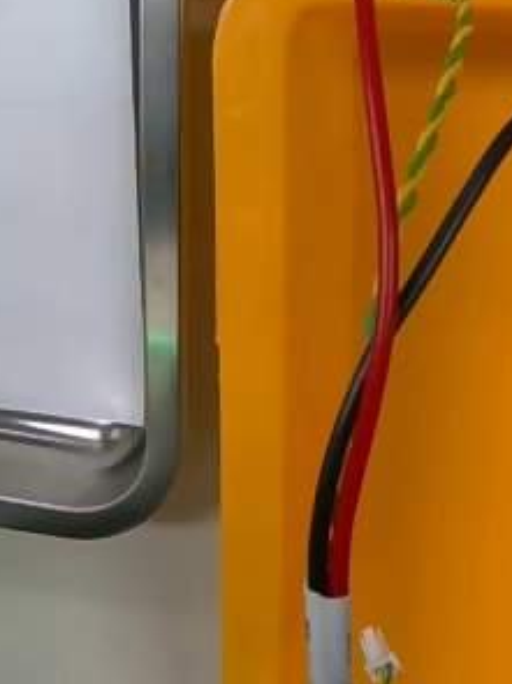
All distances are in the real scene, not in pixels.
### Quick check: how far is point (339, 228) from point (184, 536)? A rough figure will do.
13 cm

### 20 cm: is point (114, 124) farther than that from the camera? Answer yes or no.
yes

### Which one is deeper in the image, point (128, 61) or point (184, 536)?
point (184, 536)

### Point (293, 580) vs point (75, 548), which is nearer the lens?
point (293, 580)

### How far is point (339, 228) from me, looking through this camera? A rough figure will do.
25 cm

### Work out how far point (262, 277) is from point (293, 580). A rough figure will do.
8 cm

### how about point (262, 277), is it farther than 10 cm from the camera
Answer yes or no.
yes

